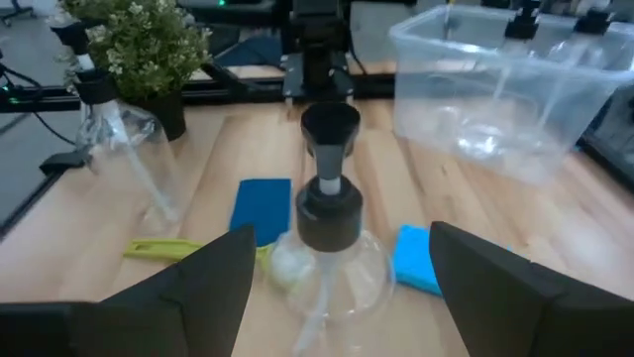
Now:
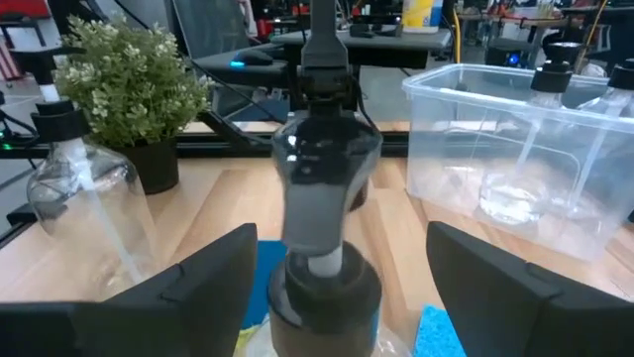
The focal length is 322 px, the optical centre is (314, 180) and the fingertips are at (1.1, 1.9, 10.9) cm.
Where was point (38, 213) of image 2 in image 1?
[87, 165]
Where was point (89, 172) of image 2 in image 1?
[124, 128]
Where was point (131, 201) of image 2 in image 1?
[159, 150]
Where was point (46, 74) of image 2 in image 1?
[81, 46]
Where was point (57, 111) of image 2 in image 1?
[93, 77]
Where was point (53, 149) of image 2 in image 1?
[93, 111]
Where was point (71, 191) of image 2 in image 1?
[111, 146]
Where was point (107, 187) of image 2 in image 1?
[140, 140]
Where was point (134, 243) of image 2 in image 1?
[164, 185]
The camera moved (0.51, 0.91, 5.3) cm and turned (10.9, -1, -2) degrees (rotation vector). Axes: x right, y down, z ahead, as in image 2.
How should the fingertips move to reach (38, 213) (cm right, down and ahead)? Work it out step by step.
In image 1: (87, 165)
Lens distortion: small
With the camera's turn undone = (87, 165) rotated by (-10.9, 1, 2) degrees = (93, 219)
Disparity in x = 93 - 38 = 55 px
Pixels from centre = 93 - 314 = -221 px
Depth = (focal length · move right - pixels from centre · move ahead) / disparity = (322 · 0.51 - (-221) · 5.3) / 55 = (164.22 - (-1171.3)) / 55 = 1335.52 / 55 = 24.3 cm
Right of the camera ≈ -21.2 cm
Down from the camera ≈ 2.5 cm
Offset = (right, down, depth) - fingertips = (-21.2, 2.5, 24.3) - (1.1, 1.9, 10.9) = (-22.3, 0.6, 13.4) cm
Between the fingers? no
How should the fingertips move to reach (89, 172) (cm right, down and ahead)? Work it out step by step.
In image 1: (124, 128)
Lens distortion: small
With the camera's turn undone = (124, 128) rotated by (-10.9, 1, 2) degrees = (135, 184)
Disparity in x = 135 - 89 = 46 px
Pixels from centre = 135 - 314 = -179 px
Depth = (focal length · move right - pixels from centre · move ahead) / disparity = (322 · 0.51 - (-179) · 5.3) / 46 = (164.22 - (-948.7)) / 46 = 1112.92 / 46 = 24.2 cm
Right of the camera ≈ -17.1 cm
Down from the camera ≈ -0.6 cm
Offset = (right, down, depth) - fingertips = (-17.1, -0.6, 24.2) - (1.1, 1.9, 10.9) = (-18.2, -2.5, 13.3) cm
Between the fingers? no
